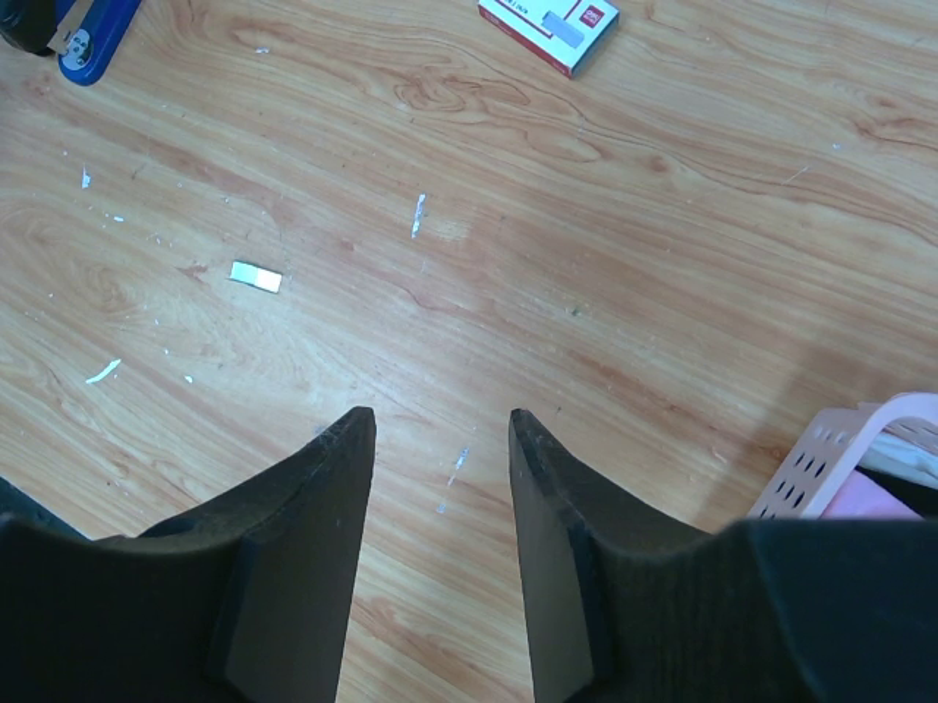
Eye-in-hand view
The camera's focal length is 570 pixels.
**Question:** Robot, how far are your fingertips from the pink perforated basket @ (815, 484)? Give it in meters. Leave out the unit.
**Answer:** 0.17

